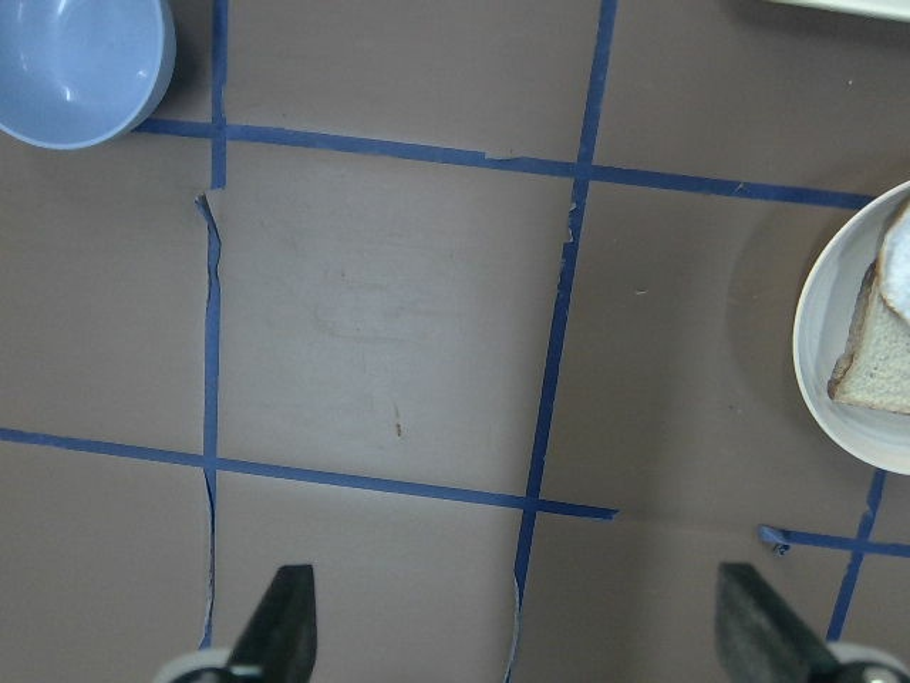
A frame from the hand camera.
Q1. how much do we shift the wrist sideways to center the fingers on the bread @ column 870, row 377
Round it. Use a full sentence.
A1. The off-center distance of the bread @ column 870, row 377 from the gripper centerline is 25 centimeters right.

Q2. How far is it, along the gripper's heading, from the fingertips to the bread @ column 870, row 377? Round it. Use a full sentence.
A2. Moving straight along its axis, the tool tip reaches the level of the bread @ column 870, row 377 after 27 centimeters.

